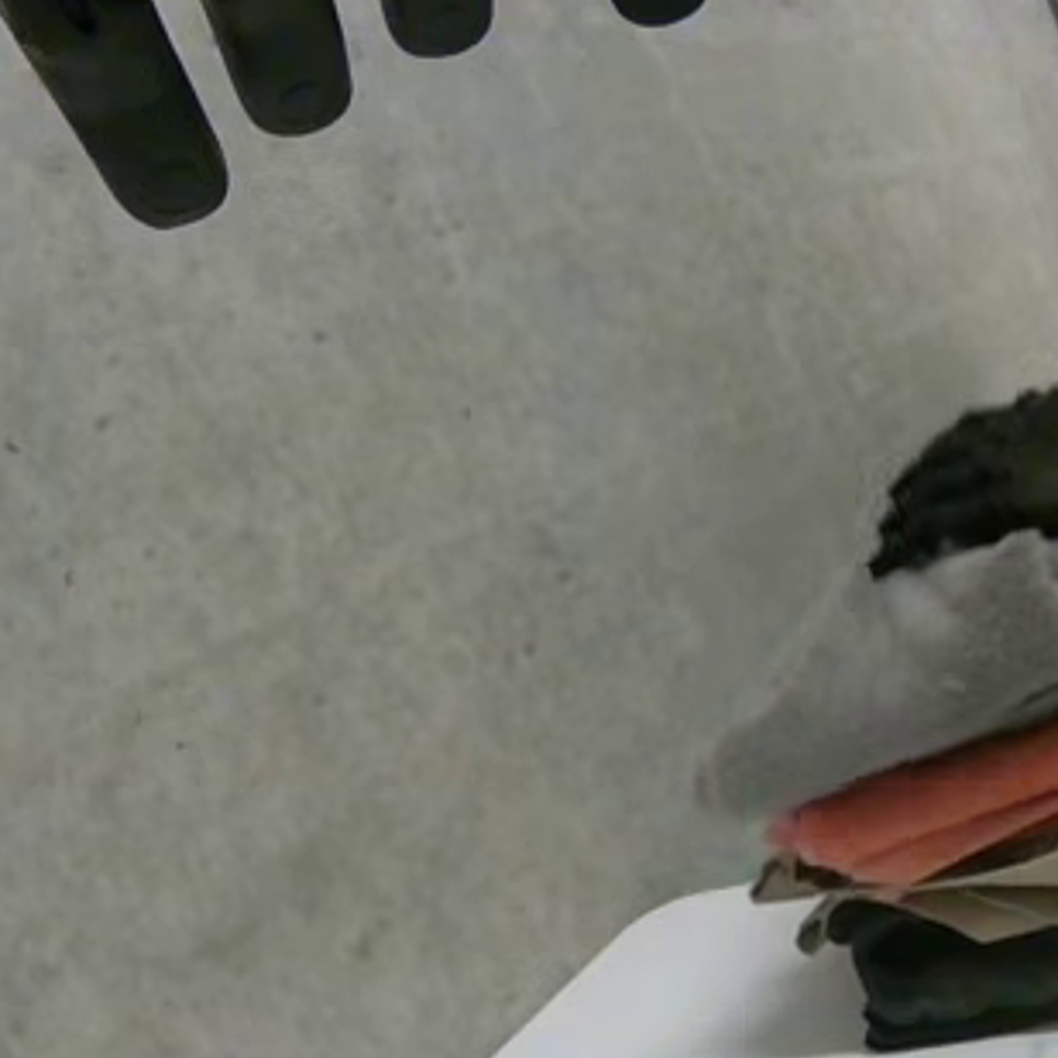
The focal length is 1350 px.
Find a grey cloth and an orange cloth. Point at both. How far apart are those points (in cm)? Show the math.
Grey cloth: at (915, 664), depth ≈ 53.7 cm
Orange cloth: at (908, 822), depth ≈ 56.4 cm
Offset in the image plane ≈ 6.9 cm
Depth offset = 56.4 - 53.7 = 2.7 cm
Straight-line distance = sqrt(offset in the image plane^2 + depth offset^2) = sqrt(6.9^2 + 2.7^2) = 7.4 cm
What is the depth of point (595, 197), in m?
1.21
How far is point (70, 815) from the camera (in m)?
0.68
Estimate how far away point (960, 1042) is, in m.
0.61
